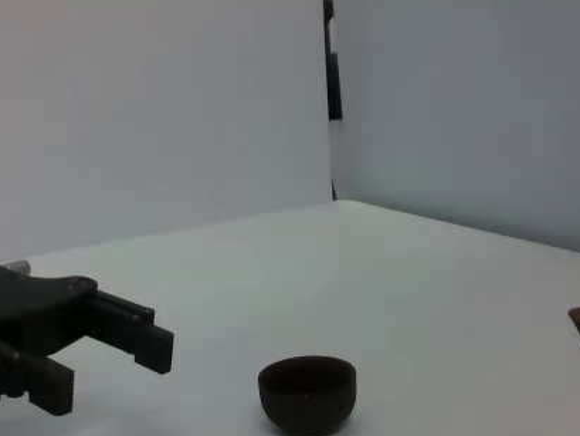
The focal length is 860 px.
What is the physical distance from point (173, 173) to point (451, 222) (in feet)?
0.975

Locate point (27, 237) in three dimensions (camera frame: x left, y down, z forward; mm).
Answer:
(264, 20, 856)

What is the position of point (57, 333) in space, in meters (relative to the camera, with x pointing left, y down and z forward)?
(0.112, 0.056, 0.410)

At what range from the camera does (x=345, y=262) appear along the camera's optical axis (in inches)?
30.19

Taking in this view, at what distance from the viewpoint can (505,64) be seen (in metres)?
0.781

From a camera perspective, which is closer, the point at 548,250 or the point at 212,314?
the point at 212,314

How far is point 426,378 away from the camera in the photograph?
0.498 m

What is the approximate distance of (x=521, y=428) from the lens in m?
0.433

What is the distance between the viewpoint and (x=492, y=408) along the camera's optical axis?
1.498 ft

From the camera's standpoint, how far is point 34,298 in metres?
0.402

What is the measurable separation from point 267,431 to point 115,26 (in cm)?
53.8

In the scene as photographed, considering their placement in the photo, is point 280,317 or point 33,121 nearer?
point 280,317

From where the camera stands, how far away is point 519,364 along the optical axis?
1.678ft

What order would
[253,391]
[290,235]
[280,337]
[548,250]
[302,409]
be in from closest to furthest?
[302,409]
[253,391]
[280,337]
[548,250]
[290,235]

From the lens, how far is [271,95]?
3.157 feet

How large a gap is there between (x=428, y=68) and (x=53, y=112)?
14.74 inches

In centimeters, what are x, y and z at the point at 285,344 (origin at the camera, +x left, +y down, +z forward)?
(0.3, 8.4, 56.8)

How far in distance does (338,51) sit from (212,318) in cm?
47.3

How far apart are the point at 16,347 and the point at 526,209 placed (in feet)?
1.758

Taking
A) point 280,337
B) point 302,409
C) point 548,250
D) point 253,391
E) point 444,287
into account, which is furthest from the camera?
point 548,250

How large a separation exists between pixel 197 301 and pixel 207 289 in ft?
0.116

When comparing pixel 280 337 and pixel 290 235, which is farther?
pixel 290 235

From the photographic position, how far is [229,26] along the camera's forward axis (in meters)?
0.921
